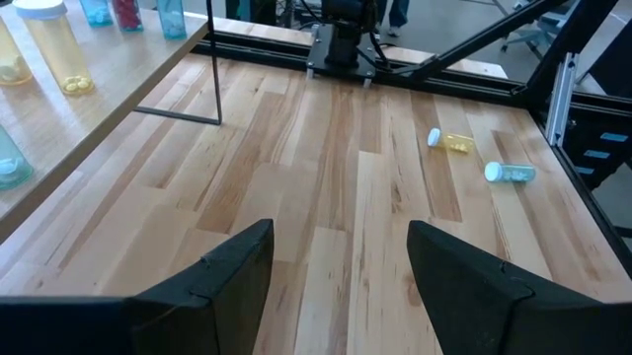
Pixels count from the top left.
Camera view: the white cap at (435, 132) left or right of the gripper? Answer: right
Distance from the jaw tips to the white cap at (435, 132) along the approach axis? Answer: 14.7in
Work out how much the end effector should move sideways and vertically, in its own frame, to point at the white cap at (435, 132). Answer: right 6.4in, down 1.6in
